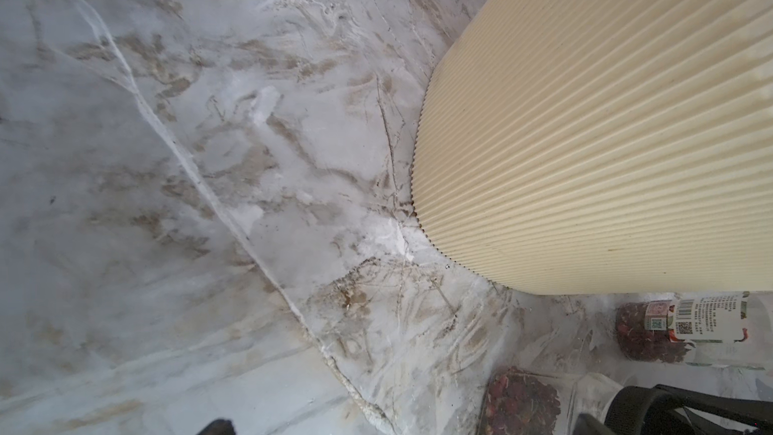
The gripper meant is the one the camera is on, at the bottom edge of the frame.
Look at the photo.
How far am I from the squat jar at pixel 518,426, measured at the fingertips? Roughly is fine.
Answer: 18 cm
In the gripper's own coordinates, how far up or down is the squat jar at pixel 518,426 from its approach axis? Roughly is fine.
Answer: 13 cm down
